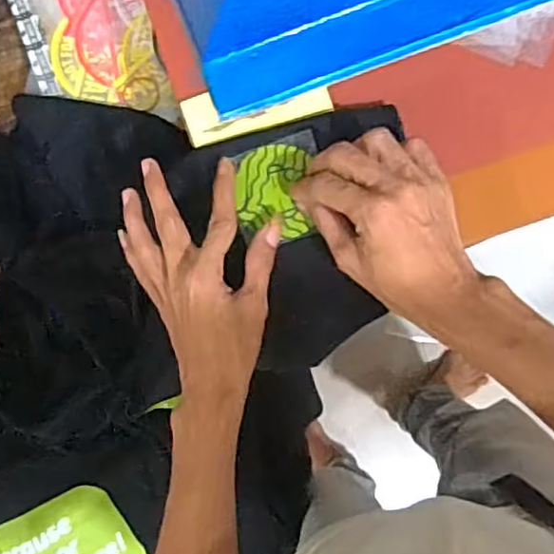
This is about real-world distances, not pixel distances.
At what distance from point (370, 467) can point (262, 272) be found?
933mm

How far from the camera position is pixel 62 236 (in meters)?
0.612

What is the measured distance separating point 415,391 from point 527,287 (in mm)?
332

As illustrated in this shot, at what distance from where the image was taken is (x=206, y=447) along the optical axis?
41.3 centimetres

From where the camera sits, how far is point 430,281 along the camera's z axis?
416mm

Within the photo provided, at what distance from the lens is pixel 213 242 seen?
1.458 feet

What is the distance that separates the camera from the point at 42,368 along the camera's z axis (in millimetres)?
619

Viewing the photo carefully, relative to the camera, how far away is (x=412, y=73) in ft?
1.611

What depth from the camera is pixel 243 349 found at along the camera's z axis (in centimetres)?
43.5

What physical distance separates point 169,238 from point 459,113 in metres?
0.234

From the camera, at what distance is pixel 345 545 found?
0.526m

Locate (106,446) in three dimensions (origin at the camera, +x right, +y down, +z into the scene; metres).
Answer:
(-0.178, 0.176, 0.639)

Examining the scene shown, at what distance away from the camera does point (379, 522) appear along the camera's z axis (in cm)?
53.6

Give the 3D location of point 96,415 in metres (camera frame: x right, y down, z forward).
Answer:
(-0.187, 0.143, 0.632)

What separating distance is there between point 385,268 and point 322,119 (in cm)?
13.6

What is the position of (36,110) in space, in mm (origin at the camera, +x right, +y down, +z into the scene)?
(-241, -164, 619)
